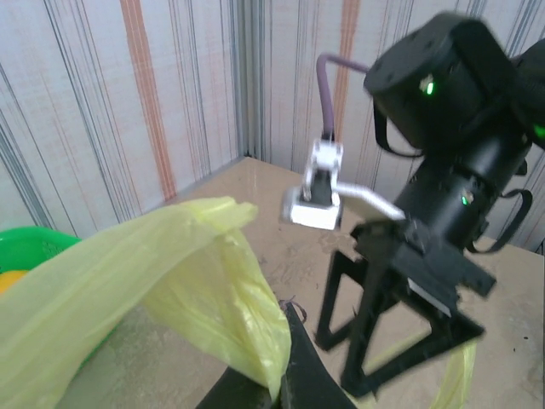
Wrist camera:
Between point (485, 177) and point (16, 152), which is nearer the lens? point (485, 177)
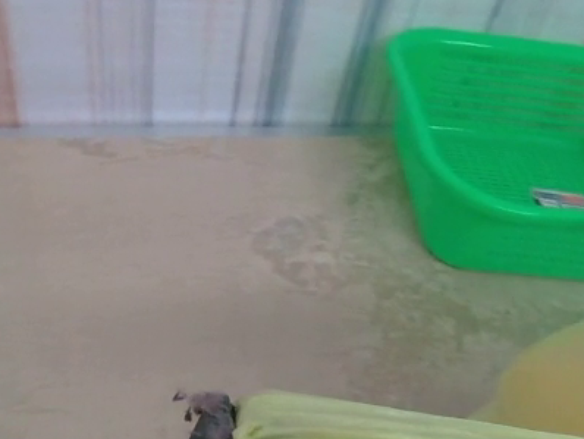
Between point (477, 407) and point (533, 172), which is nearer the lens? point (477, 407)
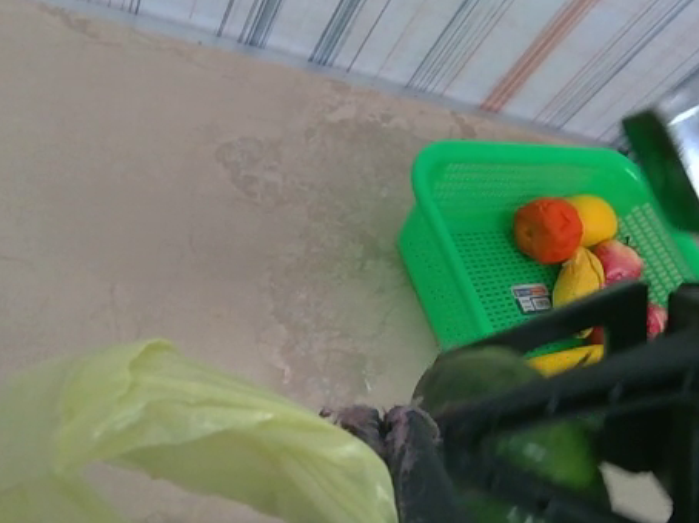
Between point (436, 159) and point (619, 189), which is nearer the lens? point (436, 159)
